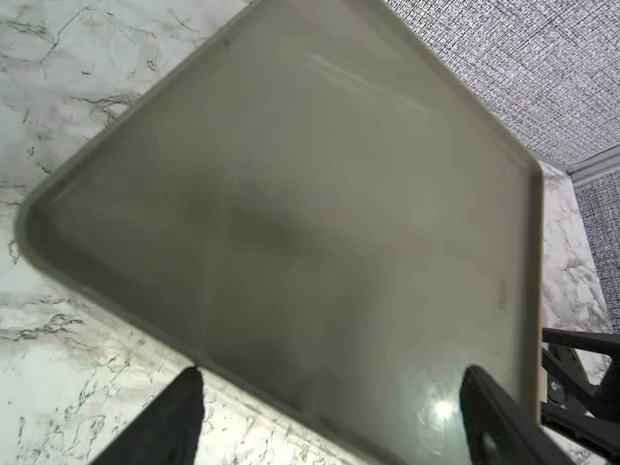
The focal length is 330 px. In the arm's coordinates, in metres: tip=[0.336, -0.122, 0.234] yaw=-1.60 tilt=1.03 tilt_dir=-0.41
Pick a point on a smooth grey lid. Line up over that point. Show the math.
Smooth grey lid: pixel (298, 215)
Going straight down, the gripper lands at: (287, 376)
Gap right in the image ≈ -0.001 m
Gap up in the image ≈ 0.053 m
Image right, in the arm's axes = (cos(yaw), sin(yaw)) = (cos(-1.60), sin(-1.60)) = (-0.029, -1.000)
Image up, in the arm's axes = (-sin(yaw), cos(yaw)) = (1.000, -0.029)
Move = gap right × image right + gap up × image up = -0.001 × (-0.029, -1.000) + 0.053 × (1.000, -0.029) = (0.053, -0.001) m
Target = tip + move = (0.336, -0.122) + (0.053, -0.001) = (0.389, -0.123) m
Length of the move = √(0.053² + (-0.001)²) = 0.053 m
Lined up already (within 0.02 m)? 0.053 ≥ 0.02, so no
